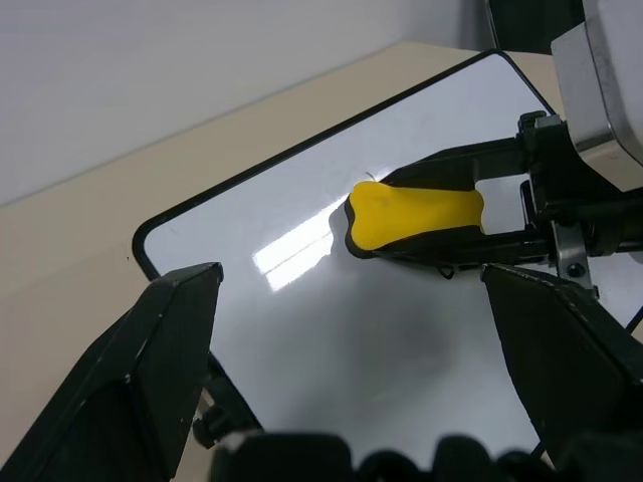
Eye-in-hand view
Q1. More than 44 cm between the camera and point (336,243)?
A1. no

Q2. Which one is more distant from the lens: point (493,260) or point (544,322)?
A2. point (493,260)

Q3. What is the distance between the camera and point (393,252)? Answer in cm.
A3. 17.9 cm

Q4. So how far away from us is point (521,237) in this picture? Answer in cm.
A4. 16.0 cm

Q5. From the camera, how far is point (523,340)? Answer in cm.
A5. 8.6 cm

